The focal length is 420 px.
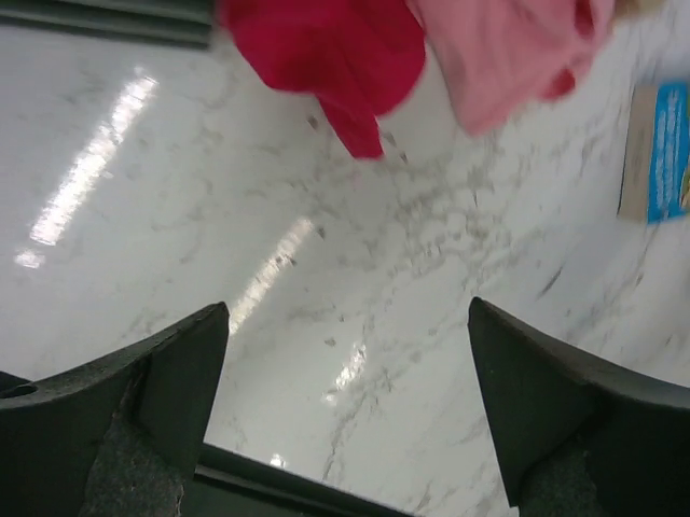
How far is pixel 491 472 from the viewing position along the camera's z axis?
0.52m

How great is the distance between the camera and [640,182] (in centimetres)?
40.4

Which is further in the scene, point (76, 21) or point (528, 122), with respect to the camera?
point (528, 122)

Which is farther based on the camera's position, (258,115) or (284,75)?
(258,115)

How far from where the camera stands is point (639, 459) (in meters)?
0.06

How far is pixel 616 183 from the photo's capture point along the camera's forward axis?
424 mm

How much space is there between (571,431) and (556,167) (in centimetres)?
36.8

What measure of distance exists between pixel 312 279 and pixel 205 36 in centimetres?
19.1

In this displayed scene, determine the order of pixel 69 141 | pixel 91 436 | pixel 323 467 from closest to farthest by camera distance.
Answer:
1. pixel 91 436
2. pixel 69 141
3. pixel 323 467

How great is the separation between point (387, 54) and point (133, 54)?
161mm

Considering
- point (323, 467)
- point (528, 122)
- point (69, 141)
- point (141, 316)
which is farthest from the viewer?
point (323, 467)

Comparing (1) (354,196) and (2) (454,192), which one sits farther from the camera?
(2) (454,192)

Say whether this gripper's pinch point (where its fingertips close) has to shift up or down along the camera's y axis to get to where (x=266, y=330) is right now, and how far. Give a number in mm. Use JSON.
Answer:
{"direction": "down", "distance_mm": 41}

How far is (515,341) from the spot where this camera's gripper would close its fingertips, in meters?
0.06

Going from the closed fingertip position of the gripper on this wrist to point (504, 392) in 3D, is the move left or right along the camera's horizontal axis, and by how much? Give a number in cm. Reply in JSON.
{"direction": "right", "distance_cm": 4.3}

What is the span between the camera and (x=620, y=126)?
0.40 metres

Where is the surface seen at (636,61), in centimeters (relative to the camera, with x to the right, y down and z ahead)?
(26.0, -18.1, 38.1)

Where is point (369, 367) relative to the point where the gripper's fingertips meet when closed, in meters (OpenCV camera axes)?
(0.019, 0.085, 0.257)

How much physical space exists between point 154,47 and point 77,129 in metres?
0.07

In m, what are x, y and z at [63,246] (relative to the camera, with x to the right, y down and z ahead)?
(-0.198, -0.010, 0.288)

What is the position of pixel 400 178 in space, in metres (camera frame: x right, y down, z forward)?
(0.040, -0.067, 0.349)

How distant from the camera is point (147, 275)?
313mm

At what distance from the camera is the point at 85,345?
0.32 m

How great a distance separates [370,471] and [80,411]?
44.2 centimetres

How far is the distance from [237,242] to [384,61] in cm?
16.7

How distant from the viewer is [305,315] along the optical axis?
0.36 metres

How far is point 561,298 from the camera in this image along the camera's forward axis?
454mm
